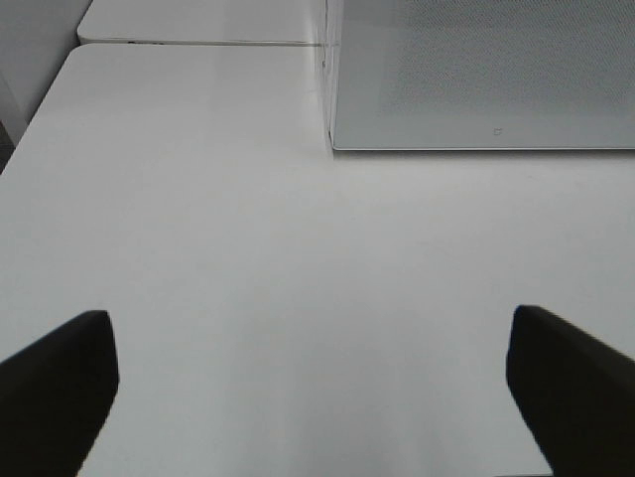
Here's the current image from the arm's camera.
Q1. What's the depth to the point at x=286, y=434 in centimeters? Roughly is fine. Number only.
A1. 35

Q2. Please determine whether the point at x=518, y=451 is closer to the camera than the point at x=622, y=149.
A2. Yes.

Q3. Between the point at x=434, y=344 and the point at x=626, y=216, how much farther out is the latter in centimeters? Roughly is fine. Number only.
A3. 10

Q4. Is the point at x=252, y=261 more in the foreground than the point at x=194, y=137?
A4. Yes.

